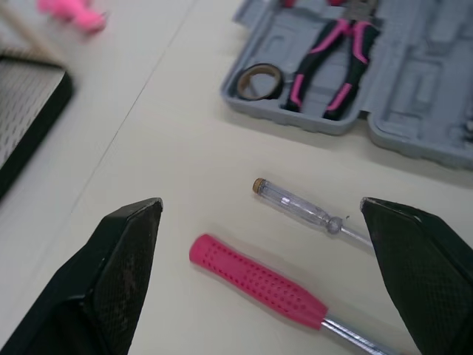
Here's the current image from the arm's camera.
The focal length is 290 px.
To pick up the hammer handle, how wide is it across in cm?
approximately 2.2cm
Length of the hammer handle in cm?
approximately 10.1cm
Find the distance between the hammer handle and the camera. [cm]
approximately 19.2cm
